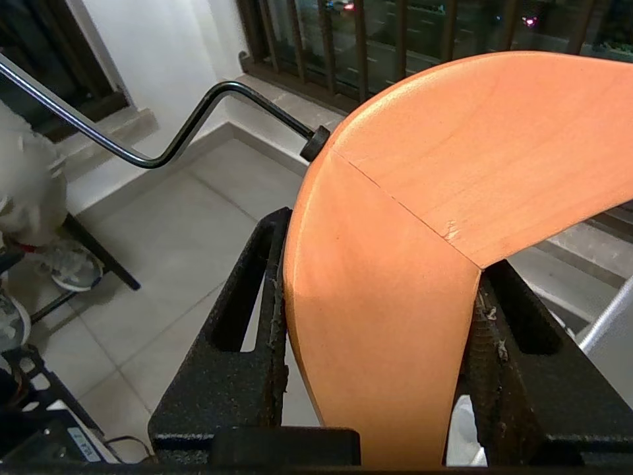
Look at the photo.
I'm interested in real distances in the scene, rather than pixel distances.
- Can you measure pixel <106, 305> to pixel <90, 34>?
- 0.83 m
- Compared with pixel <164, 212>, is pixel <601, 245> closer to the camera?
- Yes
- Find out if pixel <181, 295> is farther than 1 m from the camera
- Yes
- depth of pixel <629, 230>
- 0.82 m
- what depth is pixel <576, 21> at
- 0.70 m
